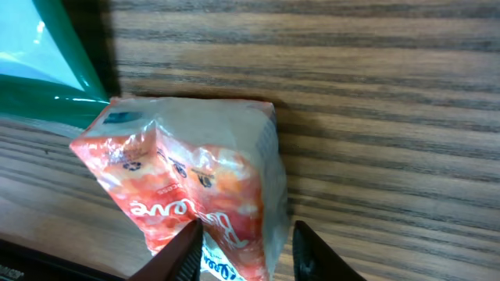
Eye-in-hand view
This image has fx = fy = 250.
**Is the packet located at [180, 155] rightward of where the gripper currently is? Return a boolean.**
False

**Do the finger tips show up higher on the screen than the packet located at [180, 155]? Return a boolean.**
False

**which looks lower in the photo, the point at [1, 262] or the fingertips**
The point at [1, 262]

